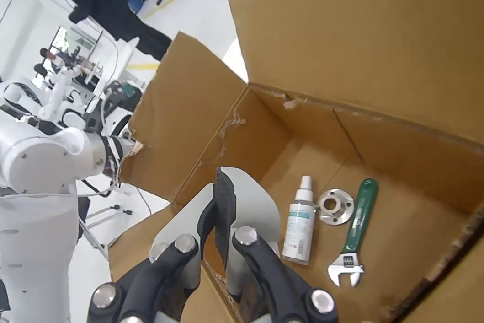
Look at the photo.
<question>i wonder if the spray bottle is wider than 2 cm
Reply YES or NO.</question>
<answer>YES</answer>
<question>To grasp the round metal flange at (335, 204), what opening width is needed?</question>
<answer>4.9 cm</answer>
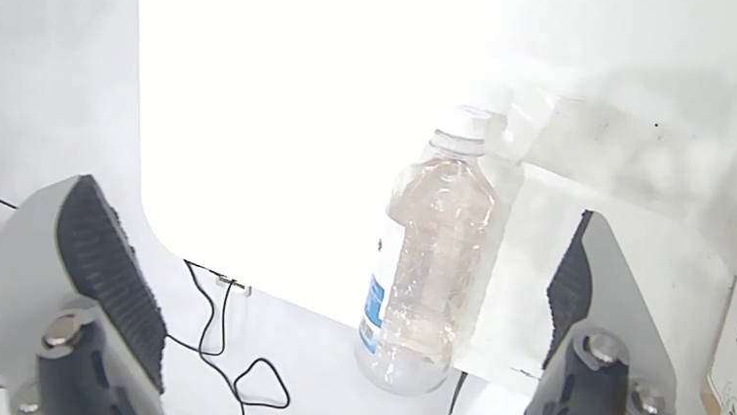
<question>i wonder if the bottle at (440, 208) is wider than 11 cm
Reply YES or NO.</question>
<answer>NO</answer>
